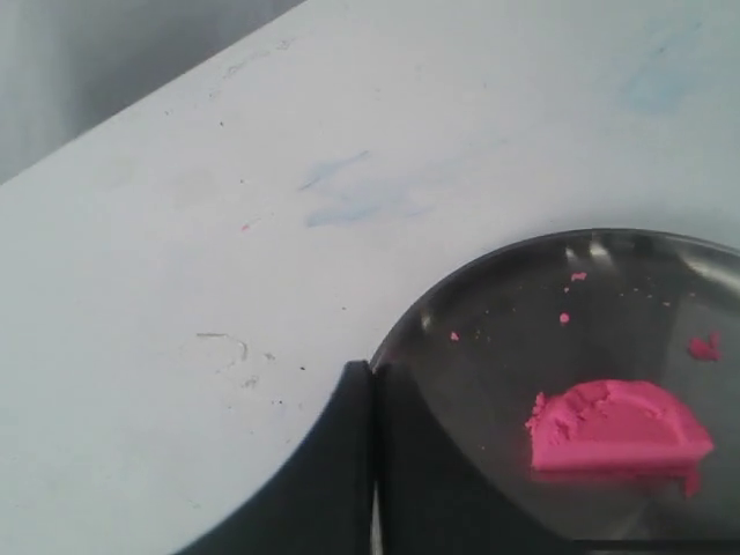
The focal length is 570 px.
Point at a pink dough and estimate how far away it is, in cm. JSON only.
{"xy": [607, 424], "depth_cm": 23.8}
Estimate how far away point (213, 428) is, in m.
0.282
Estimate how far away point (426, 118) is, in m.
0.403
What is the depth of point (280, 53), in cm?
47.5
